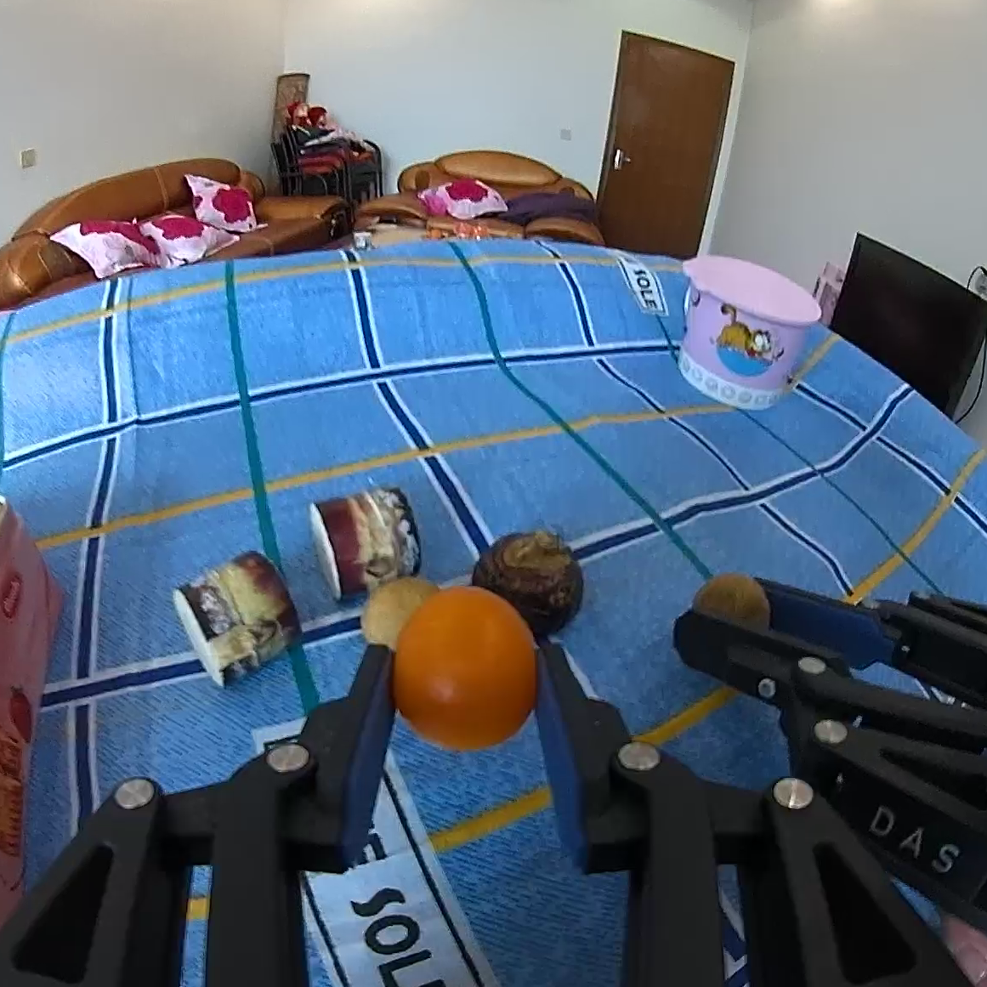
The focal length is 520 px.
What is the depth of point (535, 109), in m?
2.91
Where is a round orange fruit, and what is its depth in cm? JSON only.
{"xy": [467, 650], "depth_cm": 10.8}
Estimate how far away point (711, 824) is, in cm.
6.0
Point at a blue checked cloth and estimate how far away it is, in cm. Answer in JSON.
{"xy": [93, 405], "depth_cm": 23.1}
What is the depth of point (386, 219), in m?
2.75
